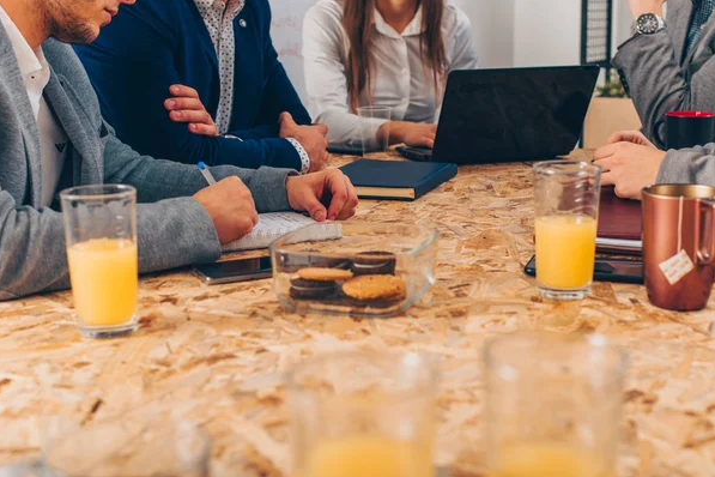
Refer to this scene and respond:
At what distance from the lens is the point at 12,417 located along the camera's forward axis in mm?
773

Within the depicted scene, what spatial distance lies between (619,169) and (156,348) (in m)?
0.98

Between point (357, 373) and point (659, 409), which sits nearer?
point (357, 373)

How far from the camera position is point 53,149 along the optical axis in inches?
62.1

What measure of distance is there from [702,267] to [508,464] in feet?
1.86

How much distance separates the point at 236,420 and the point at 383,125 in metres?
1.65

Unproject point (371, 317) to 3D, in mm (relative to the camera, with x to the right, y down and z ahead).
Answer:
(17, 94, 1020)

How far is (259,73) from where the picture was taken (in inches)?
92.2

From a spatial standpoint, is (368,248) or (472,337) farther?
(368,248)

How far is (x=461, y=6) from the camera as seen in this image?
481 cm

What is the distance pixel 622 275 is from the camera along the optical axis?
114 centimetres

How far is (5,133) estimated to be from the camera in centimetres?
128

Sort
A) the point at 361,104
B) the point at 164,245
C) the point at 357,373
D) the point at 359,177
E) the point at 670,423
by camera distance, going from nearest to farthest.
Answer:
1. the point at 357,373
2. the point at 670,423
3. the point at 164,245
4. the point at 359,177
5. the point at 361,104

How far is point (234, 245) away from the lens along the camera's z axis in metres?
1.36

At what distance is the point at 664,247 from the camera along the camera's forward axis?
1.01 metres

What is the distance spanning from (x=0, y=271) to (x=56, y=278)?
7cm

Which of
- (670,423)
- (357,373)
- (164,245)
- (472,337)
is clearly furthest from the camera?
(164,245)

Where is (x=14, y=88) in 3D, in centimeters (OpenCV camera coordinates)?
(-52, -23, 129)

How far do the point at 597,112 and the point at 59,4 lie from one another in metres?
3.05

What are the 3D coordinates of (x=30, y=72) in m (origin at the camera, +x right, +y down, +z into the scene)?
(-0.56, -0.29, 1.46)

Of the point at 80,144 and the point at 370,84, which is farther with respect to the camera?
the point at 370,84

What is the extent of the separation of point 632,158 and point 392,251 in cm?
65

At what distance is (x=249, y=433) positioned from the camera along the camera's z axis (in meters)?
0.73
